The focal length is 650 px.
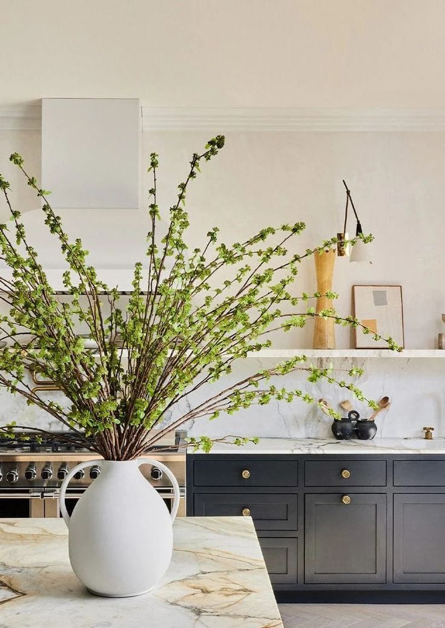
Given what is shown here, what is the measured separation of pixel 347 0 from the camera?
8.89 ft

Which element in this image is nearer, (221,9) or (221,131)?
(221,9)

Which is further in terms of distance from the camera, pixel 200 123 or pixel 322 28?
pixel 200 123

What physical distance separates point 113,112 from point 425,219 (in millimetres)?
2064

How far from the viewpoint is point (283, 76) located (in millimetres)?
3486

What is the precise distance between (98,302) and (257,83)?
2.57 metres

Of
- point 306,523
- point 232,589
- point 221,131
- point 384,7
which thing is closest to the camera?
point 232,589

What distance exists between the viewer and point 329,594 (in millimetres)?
3596

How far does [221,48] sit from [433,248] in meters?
1.91

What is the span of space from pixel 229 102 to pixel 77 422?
2.99 meters

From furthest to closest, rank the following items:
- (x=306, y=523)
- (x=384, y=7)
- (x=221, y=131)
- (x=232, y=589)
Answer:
(x=221, y=131) > (x=306, y=523) > (x=384, y=7) > (x=232, y=589)

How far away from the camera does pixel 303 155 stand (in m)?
4.21

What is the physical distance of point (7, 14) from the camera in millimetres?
2834

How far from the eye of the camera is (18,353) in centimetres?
128

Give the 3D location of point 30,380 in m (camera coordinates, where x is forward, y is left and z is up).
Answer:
(4.08, 1.20, -0.42)

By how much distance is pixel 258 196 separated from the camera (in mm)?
4184

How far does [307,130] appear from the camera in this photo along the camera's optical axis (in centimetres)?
420

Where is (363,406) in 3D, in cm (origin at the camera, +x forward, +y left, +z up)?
(415, -90, -59)

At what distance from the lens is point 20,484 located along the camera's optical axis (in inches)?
135

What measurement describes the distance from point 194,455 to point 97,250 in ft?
4.13

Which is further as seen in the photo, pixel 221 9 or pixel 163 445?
pixel 163 445

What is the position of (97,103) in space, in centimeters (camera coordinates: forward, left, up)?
(382, 74, 123)

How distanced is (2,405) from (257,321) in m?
3.12
